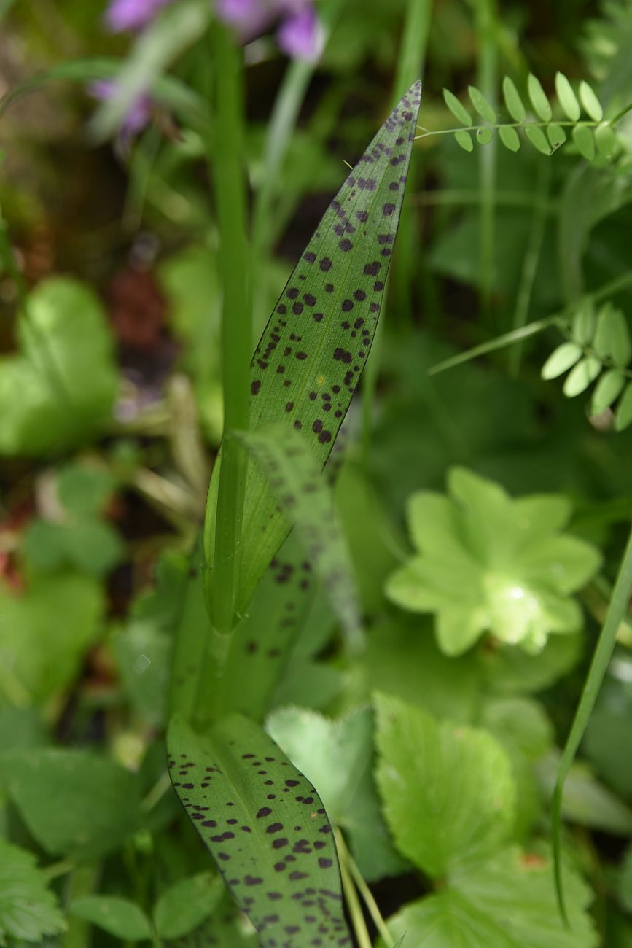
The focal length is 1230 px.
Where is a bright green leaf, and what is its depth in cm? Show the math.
Pixel: (435, 792)
Endpoints: (391, 697), (479, 856)
Size in the image = sqrt((479 - 391)^2 + (856 - 697)^2) = 182 px
Actual size: about 4.3 cm
Depth = focal length * actual size / size in the image = 1230 * 4.3 / 182 = 29.1 cm
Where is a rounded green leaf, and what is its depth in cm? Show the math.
Pixel: (114, 917)
Endpoints: (73, 901), (151, 931)
Size in the image = sqrt((151 - 73)^2 + (931 - 901)^2) = 84 px
Actual size: about 1.8 cm
Depth = focal length * actual size / size in the image = 1230 * 1.8 / 84 = 26.4 cm
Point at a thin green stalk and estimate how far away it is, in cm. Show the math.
Pixel: (233, 326)
Endpoints: (228, 32), (228, 629)
Size in the image = 629 - 32 = 597 px
Actual size: about 11.0 cm
Depth = focal length * actual size / size in the image = 1230 * 11.0 / 597 = 22.7 cm
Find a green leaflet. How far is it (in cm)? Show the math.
Pixel: (322, 329)
Endpoints: (239, 610), (417, 82)
Size in the image = sqrt((417 - 239)^2 + (610 - 82)^2) = 557 px
Actual size: about 11.1 cm
Depth = focal length * actual size / size in the image = 1230 * 11.1 / 557 = 24.5 cm
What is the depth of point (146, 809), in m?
0.293
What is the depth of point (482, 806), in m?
0.289
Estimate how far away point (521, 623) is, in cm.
30.4
